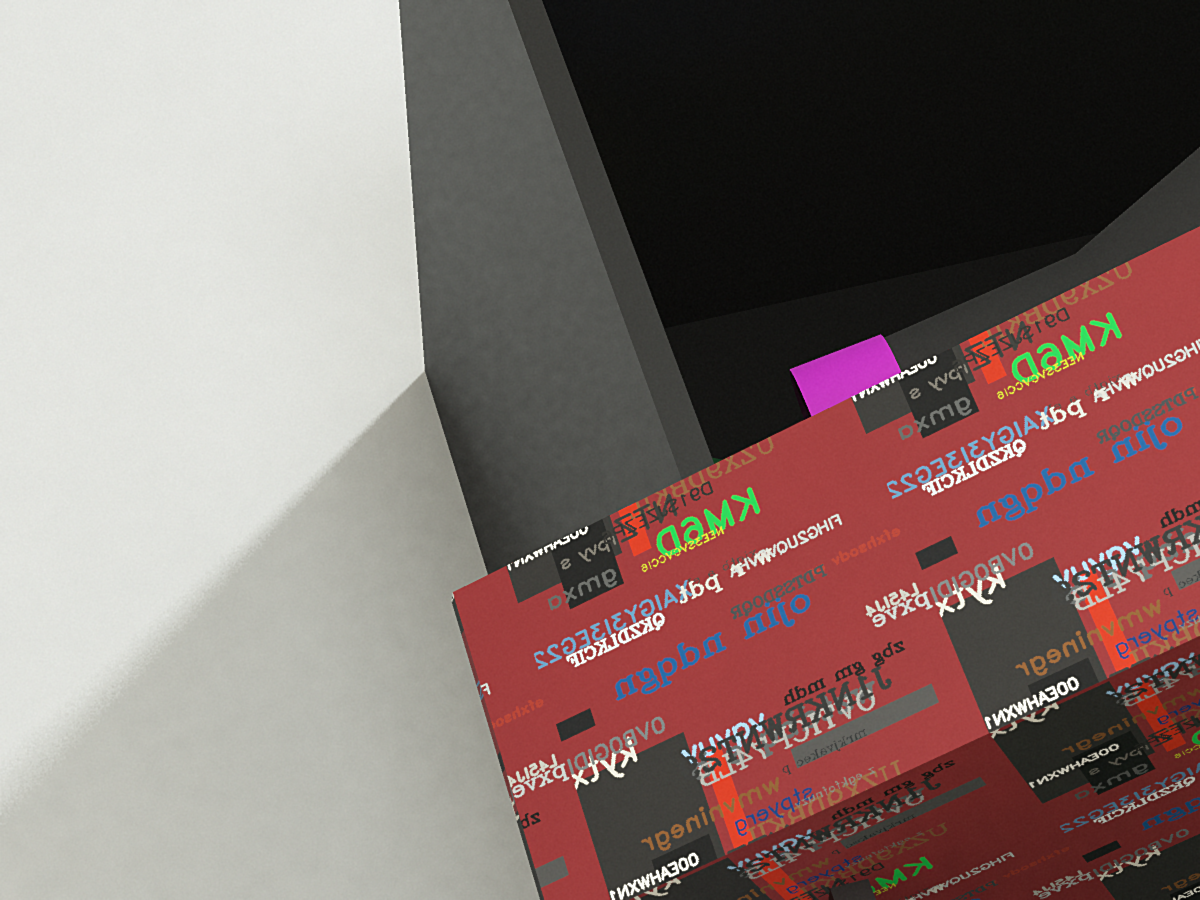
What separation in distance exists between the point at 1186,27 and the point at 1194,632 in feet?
1.132

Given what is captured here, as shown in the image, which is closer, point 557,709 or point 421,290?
point 557,709

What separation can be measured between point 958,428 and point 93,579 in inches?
13.12

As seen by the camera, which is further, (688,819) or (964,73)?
(964,73)

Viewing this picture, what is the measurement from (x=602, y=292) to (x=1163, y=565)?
0.118 m

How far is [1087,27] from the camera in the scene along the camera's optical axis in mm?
670

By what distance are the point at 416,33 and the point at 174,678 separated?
0.160m

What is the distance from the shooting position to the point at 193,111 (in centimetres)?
76.0

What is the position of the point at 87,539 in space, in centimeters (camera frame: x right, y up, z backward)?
(-11.7, -2.0, -68.4)

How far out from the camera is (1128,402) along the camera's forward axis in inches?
14.95

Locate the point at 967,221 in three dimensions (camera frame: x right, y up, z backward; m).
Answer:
(0.088, 0.055, -0.716)

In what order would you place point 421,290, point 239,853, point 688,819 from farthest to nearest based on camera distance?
point 421,290 → point 239,853 → point 688,819

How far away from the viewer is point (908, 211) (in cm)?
70.6

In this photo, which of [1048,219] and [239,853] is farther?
[1048,219]

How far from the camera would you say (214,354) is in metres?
0.715

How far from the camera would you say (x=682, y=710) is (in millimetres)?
385

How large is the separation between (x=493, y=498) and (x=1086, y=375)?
26.9 cm

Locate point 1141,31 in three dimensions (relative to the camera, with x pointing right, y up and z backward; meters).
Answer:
(0.122, 0.095, -0.677)

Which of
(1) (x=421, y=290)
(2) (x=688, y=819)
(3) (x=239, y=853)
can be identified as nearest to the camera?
(2) (x=688, y=819)

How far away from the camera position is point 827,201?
695 mm

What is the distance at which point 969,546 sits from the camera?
379 mm

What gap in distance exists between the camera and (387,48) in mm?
773

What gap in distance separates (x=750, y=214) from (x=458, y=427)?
3.34 inches
